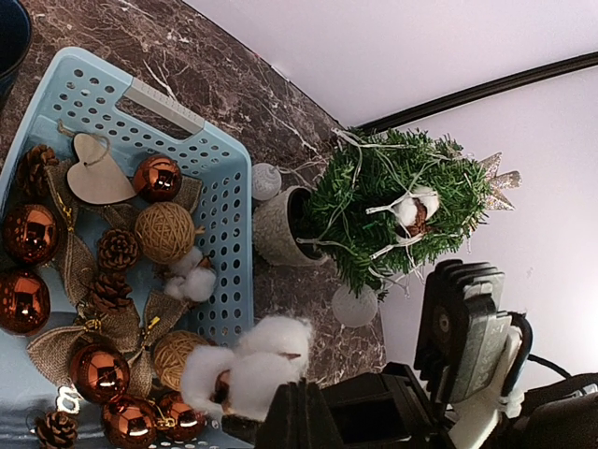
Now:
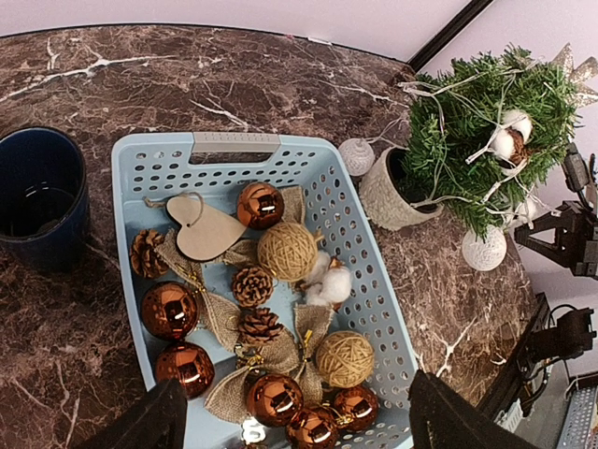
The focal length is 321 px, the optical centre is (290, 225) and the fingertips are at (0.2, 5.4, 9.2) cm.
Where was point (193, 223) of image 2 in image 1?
[90, 164]
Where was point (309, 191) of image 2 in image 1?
[208, 189]
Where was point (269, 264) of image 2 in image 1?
[143, 234]
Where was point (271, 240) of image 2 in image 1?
[154, 212]
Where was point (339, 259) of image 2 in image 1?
[211, 261]
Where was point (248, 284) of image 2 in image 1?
[114, 244]
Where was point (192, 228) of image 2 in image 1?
[88, 168]
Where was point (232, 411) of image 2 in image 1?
[53, 367]
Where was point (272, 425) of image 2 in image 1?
[89, 398]
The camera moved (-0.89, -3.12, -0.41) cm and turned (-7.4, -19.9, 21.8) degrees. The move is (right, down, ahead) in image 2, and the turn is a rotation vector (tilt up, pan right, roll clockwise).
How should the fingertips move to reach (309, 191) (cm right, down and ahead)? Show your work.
In image 1: (208, 189)
Lens distortion: small
Corrected for the turn = (208, 189) rotated by (7.4, 19.9, -21.8) degrees = (303, 161)
Disparity in y = 161 - 191 = -30 px
Pixels from centre = 161 - 225 = -64 px
Depth = (focal length × move down - pixels from centre × move ahead) / disparity = (321 × (-3.12) - (-64) × (-0.41)) / (-30) = (-1001.52 - 26.24) / (-30) = -1027.76 / (-30) = 34.3 cm
Right of the camera = (x - centre x) × depth / focal length = (309 - 290) × 34.3 / 321 = 2.0 cm
Down from the camera = (y - centre y) × depth / focal length = (191 - 225) × 34.3 / 321 = -3.6 cm
From the fingertips = (right, down, depth) - fingertips = (2.0, -3.6, 34.3) - (0.2, 5.4, 9.2) = (1.8, -9.0, 25.1) cm
Between the fingers? no
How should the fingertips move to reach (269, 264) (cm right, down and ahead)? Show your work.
In image 1: (143, 234)
Lens distortion: too large to triangulate
Depth ≈ 27.6 cm
Right of the camera = (x - centre x) × depth / focal length = (269 - 290) × 27.6 / 321 = -1.8 cm
Down from the camera = (y - centre y) × depth / focal length = (264 - 225) × 27.6 / 321 = 3.4 cm
From the fingertips = (right, down, depth) - fingertips = (-1.8, 3.4, 27.6) - (0.2, 5.4, 9.2) = (-2.0, -2.0, 18.4) cm
Between the fingers? no
